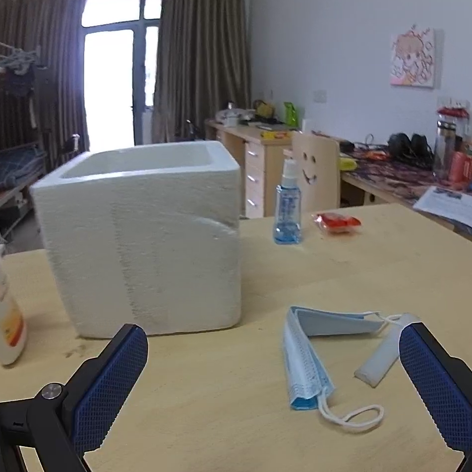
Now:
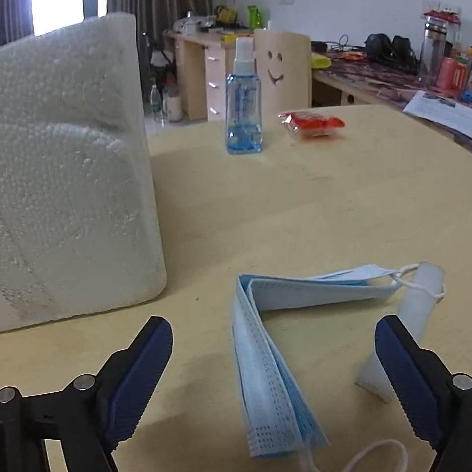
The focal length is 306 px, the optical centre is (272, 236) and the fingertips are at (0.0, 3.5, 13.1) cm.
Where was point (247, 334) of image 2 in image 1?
[292, 338]
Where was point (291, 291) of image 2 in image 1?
[321, 320]
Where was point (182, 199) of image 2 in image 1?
[247, 270]
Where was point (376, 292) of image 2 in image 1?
[371, 326]
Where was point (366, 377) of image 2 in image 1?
[361, 371]
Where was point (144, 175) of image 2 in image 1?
[240, 250]
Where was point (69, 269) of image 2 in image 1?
[186, 298]
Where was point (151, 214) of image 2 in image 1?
[239, 273]
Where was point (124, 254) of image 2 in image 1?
[222, 293]
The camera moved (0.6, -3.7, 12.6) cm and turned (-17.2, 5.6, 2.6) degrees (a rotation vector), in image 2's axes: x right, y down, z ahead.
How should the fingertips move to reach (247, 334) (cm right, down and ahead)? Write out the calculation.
Same point in image 1: (292, 338)
Lens distortion: small
With the camera's turn undone = (292, 338) rotated by (17.2, -5.6, -2.6) degrees = (264, 242)
Disparity in y = 242 − 334 = -92 px
Pixels from centre = 242 − 236 = 6 px
Depth = (focal length × move down − pixels from centre × move ahead) ÷ disparity = (306 × (-3.7) − 6 × 12.6) ÷ (-92) = (-1132.2 − 75.6) ÷ (-92) = -1207.8 ÷ (-92) = 13.1 cm
Right of the camera ≈ -1.1 cm
Down from the camera ≈ 4.4 cm
From the fingertips = (right, down, depth) − fingertips = (-1.1, 4.4, 13.1) − (0.0, 3.5, 13.1) = (-1.1, 0.9, 0.0) cm
Between the fingers? yes
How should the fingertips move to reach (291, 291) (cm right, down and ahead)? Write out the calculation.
Same point in image 1: (321, 320)
Lens distortion: small
With the camera's turn undone = (321, 320) rotated by (17.2, -5.6, -2.6) degrees = (291, 224)
Disparity in y = 224 − 291 = -67 px
Pixels from centre = 224 − 236 = -12 px
Depth = (focal length × move down − pixels from centre × move ahead) ÷ disparity = (306 × (-3.7) − (-12) × 12.6) ÷ (-67) = (-1132.2 − (-151.2)) ÷ (-67) = -981 ÷ (-67) = 14.6 cm
Right of the camera = (x − centre x) × depth ÷ focal length = (291 − 272) × 14.6 ÷ 306 = 0.9 cm
Down from the camera = (y − centre y) × depth ÷ focal length = (291 − 236) × 14.6 ÷ 306 = 2.6 cm
From the fingertips = (right, down, depth) − fingertips = (0.9, 2.6, 14.6) − (0.0, 3.5, 13.1) = (0.9, -0.9, 1.5) cm
Between the fingers? no
